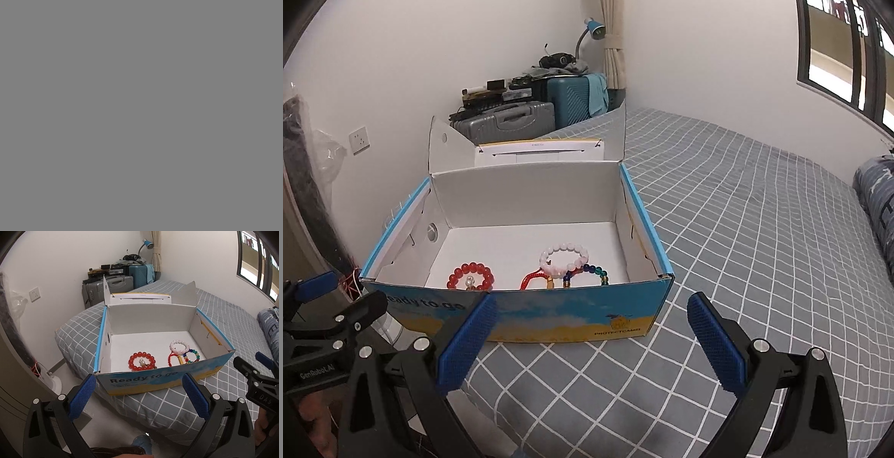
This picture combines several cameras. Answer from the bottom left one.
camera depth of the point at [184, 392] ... 24.8 cm.
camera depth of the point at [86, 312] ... 51.5 cm.
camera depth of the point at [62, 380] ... 79.5 cm.
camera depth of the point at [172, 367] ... 17.5 cm.
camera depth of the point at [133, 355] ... 32.9 cm.
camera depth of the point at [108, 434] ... 55.8 cm.
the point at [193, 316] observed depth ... 38.4 cm.
